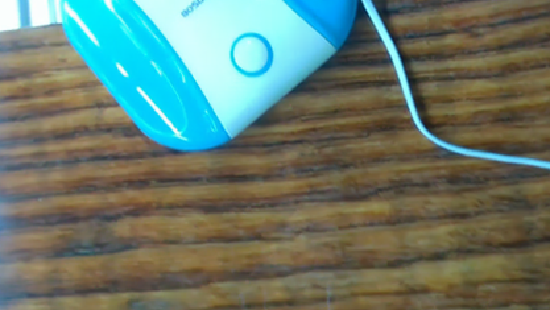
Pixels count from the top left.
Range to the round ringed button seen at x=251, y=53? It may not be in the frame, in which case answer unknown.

0.374 metres.

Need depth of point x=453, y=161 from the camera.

0.382 metres.

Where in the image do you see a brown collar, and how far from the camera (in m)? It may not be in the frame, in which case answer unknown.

unknown

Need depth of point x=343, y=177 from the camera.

0.393 metres.

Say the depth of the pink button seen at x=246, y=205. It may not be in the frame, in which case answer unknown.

unknown

